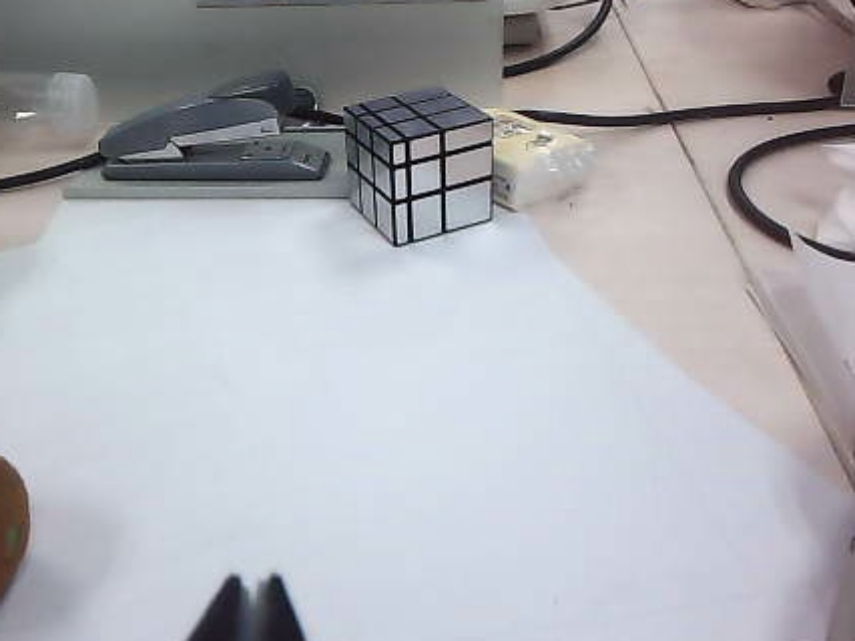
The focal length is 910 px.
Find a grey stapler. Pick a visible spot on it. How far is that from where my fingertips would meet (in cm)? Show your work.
Where the fingertips would meet: at (251, 587), depth ≈ 9.6 cm
Grey stapler: at (219, 135), depth ≈ 53.0 cm
Forward = object depth - fingertip depth = 53.0 - 9.6 = 43.4 cm
Right of the fingertips ≈ -5.9 cm
Down from the fingertips ≈ -9.3 cm
Total distance = sqrt(forward^2 + right^2 + down^2) = sqrt(43.4^2 + (-5.9)^2 + (-9.3)^2) = 44.8 cm
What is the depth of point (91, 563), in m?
0.298
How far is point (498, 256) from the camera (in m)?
0.446
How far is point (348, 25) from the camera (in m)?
0.576
